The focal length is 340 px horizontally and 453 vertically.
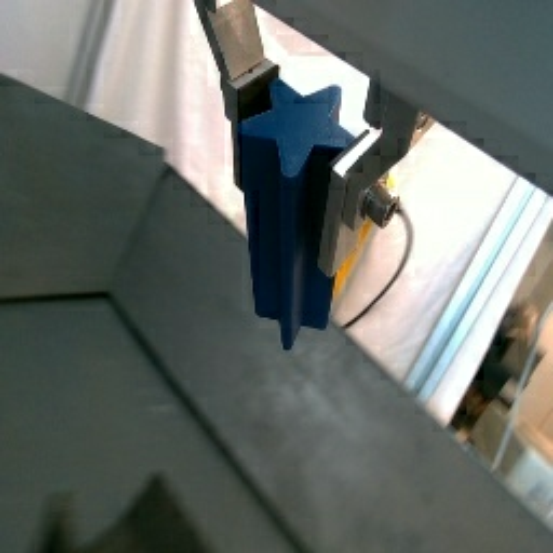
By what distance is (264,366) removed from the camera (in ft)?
1.51

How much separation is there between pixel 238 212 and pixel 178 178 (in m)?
0.12

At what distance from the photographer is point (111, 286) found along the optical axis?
0.51m

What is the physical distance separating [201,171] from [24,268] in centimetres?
35.5

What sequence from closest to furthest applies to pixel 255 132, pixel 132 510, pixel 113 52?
pixel 255 132 → pixel 132 510 → pixel 113 52

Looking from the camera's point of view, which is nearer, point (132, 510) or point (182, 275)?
point (132, 510)

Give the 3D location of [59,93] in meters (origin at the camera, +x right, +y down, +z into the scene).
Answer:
(-0.530, -0.350, 0.844)

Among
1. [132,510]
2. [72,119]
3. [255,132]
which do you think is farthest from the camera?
[72,119]

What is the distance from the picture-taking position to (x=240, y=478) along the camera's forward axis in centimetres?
40.5

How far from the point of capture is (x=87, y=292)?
1.575 ft

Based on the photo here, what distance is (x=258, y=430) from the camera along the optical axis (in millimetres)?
422

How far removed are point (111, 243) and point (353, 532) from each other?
17.58 inches

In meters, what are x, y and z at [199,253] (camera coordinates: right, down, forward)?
(-0.112, -0.030, 0.543)

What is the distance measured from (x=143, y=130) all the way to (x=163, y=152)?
17.1cm

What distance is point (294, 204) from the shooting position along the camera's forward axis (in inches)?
4.50

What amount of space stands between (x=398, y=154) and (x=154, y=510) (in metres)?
0.29

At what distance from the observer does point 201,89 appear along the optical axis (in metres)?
0.70

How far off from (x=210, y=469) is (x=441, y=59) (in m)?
0.39

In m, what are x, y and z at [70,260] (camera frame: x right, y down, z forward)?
(-0.273, -0.019, 0.459)

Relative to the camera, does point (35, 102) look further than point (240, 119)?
Yes

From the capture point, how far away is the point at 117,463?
328 mm

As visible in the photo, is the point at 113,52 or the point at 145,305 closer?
the point at 145,305

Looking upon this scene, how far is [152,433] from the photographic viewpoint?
37.8cm
